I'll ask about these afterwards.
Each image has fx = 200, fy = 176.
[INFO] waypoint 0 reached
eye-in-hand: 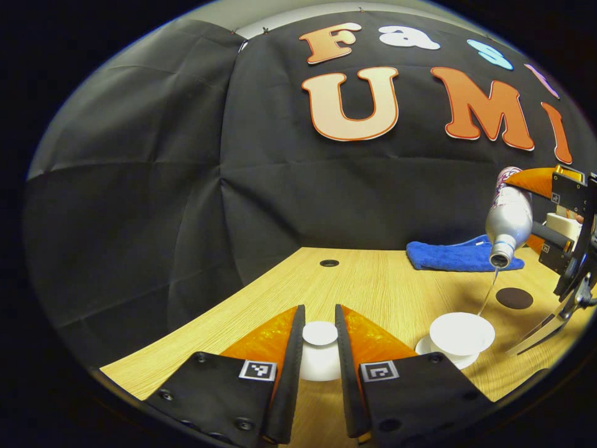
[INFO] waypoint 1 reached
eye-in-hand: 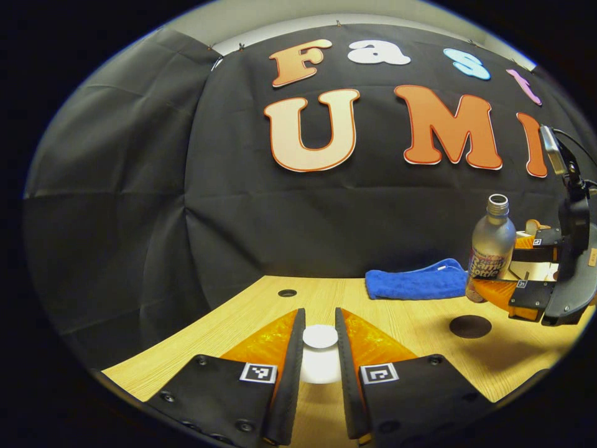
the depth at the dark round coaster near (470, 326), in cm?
approx. 22.9 cm
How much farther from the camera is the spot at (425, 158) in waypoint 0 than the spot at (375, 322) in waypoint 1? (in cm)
12.1 cm
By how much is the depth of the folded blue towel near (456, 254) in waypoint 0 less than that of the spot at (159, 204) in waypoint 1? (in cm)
11.9 cm
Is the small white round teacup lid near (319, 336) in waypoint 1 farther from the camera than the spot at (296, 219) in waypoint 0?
no
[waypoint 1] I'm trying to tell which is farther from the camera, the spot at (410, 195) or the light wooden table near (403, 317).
the spot at (410, 195)
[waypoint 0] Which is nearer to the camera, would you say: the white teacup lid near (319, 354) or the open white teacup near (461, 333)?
the white teacup lid
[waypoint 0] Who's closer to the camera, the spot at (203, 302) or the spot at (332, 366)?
the spot at (332, 366)
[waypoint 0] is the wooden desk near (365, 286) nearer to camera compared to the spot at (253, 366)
no
